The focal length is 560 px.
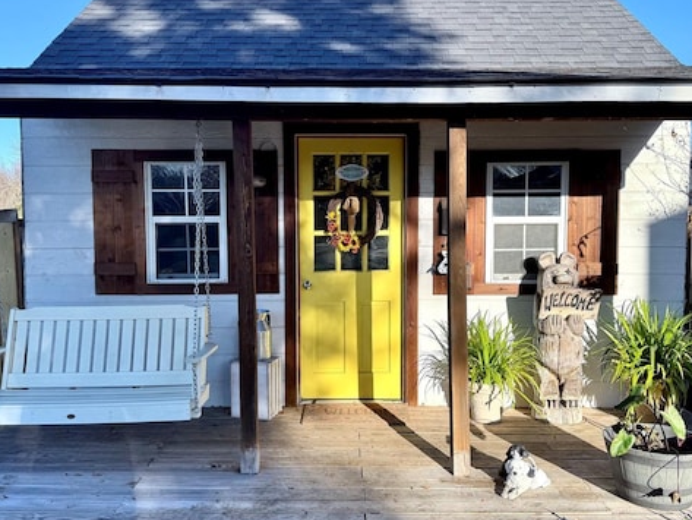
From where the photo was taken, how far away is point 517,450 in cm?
312

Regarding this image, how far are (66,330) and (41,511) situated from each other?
130cm

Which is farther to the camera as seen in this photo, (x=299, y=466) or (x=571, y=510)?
(x=299, y=466)

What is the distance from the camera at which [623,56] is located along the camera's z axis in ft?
14.6

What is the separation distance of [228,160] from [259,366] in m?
1.65

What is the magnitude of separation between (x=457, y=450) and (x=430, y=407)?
130 cm

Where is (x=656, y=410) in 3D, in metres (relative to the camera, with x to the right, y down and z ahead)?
(1.82, 0.88, 3.28)

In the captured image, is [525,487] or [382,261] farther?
[382,261]

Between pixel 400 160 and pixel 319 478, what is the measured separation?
2.51 m

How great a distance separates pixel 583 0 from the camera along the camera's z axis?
5412 millimetres

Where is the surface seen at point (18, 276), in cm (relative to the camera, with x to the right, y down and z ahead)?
(-267, 13, 455)

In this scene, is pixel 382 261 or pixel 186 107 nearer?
pixel 186 107

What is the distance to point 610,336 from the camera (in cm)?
417

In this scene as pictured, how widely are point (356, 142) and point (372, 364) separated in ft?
6.03

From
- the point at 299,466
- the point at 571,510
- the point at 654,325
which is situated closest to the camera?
the point at 571,510

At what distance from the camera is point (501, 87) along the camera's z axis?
9.72ft

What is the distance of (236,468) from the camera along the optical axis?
3416 mm

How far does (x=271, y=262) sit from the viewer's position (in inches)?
178

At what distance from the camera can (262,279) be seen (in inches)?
178

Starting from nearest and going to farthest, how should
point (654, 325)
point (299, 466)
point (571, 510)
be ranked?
point (571, 510)
point (299, 466)
point (654, 325)

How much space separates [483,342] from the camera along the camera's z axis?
168 inches

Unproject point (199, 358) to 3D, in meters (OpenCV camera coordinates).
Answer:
(-0.89, 0.59, 3.39)

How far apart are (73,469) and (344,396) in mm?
2088
